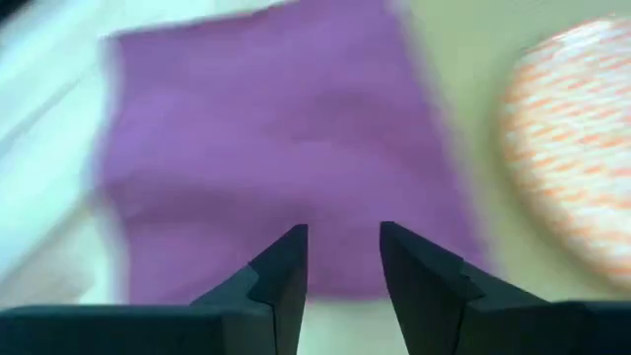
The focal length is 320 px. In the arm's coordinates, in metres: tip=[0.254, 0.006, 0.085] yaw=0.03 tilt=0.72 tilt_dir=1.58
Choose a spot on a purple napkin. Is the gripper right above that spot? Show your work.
Purple napkin: pixel (277, 131)
Where the gripper would land: (331, 267)
Offset right in the picture ≈ -0.038 m
Offset up in the picture ≈ 0.097 m
Picture right, in the arm's axes = (cos(yaw), sin(yaw)) = (cos(0.03), sin(0.03)) = (1.000, 0.030)
Picture up, in the arm's axes = (-sin(yaw), cos(yaw)) = (-0.030, 1.000)
Move = offset right × picture right + offset up × picture up = -0.038 × (1.000, 0.030) + 0.097 × (-0.030, 1.000) = (-0.041, 0.096) m
Goal = tip + move = (0.254, 0.006) + (-0.041, 0.096) = (0.213, 0.102) m
Length of the move = √((-0.041)² + 0.096²) = 0.104 m
Lined up (within 0.02 m)? 0.104 ≥ 0.02, so no
